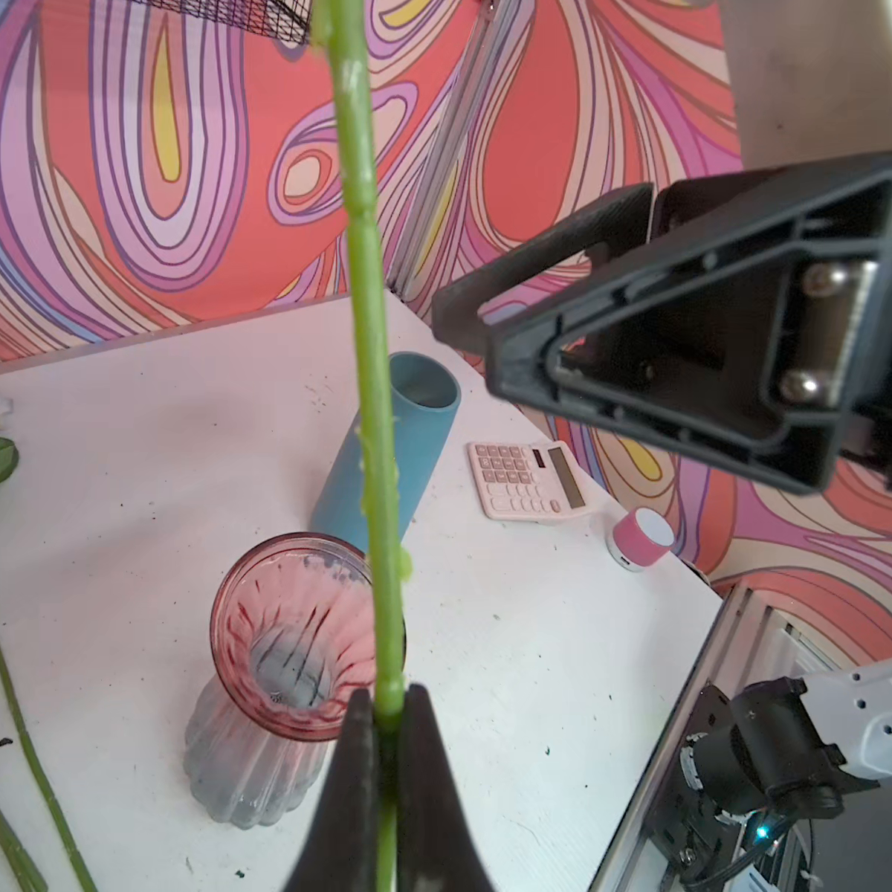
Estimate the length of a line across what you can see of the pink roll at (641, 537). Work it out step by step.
Actual size ≈ 7.6 cm
Edge pixels: (615, 557), (665, 520)
Size in pixels = √((665 - 615)² + (557 - 520)²) = 62 px
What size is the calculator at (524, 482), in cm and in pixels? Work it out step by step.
Actual size ≈ 14.4 cm
Edge pixels: (475, 483), (577, 481)
Size in pixels = √((577 - 475)² + (483 - 481)²) = 102 px
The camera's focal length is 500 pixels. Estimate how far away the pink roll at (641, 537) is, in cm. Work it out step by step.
Depth = focal length · actual size / size in pixels = 500 · 7.6 / 62 = 61.3 cm
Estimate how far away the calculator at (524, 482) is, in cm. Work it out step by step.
Depth = focal length · actual size / size in pixels = 500 · 14.4 / 102 = 70.6 cm
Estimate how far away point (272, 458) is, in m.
0.588
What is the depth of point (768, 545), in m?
0.672
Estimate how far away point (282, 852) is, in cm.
35.5
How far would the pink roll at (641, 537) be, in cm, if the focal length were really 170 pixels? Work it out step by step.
Depth = focal length · actual size / size in pixels = 170 · 7.6 / 62 = 20.8 cm
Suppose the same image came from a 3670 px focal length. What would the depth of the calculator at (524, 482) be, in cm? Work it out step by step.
Depth = focal length · actual size / size in pixels = 3670 · 14.4 / 102 = 518.1 cm
